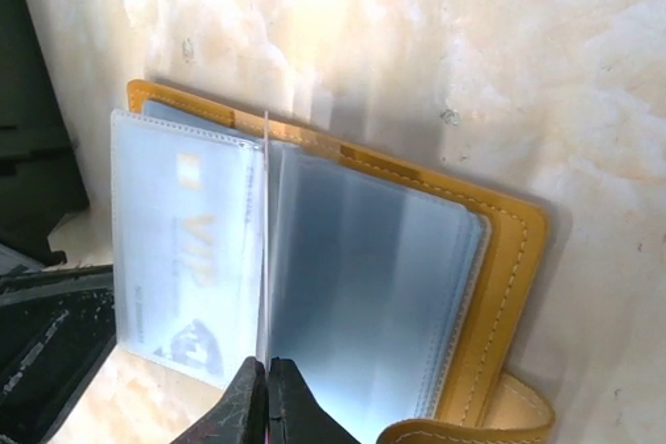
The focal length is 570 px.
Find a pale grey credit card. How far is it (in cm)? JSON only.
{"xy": [187, 170], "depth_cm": 18.2}
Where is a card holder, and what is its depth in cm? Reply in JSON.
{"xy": [491, 420], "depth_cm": 14.6}
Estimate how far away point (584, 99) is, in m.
0.11
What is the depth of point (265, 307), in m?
0.17
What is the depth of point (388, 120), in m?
0.15
